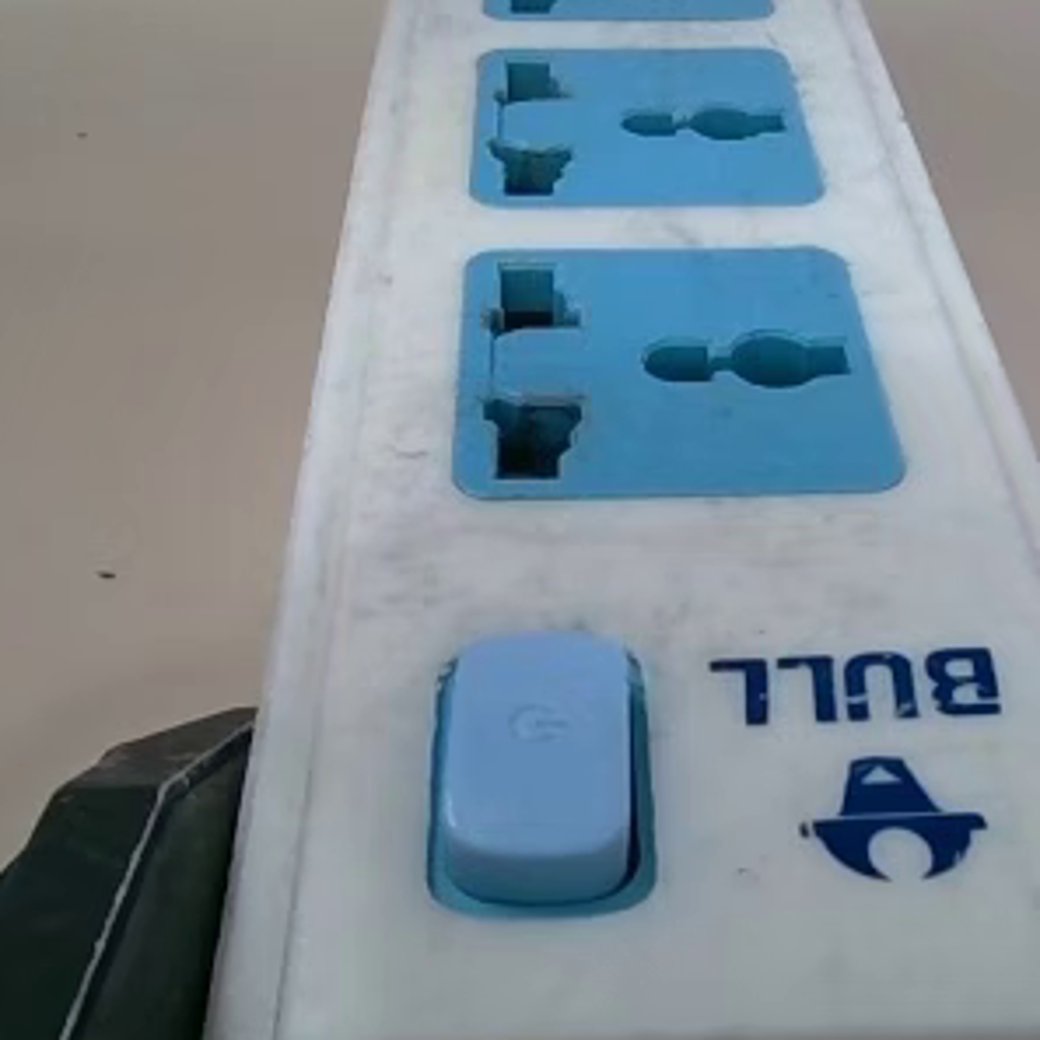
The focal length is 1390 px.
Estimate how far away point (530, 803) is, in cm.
7.1
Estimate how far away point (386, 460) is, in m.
0.094
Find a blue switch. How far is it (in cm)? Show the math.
Position in the image: (541, 768)
Opposite edges: (435, 770), (642, 770)
Span in the image = 642 - 435 = 207 px
Physical span ~ 1.1 cm
Depth = focal length * physical span / span in the image = 1390 * 1.1 / 207 = 7.4 cm
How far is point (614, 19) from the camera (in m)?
0.141
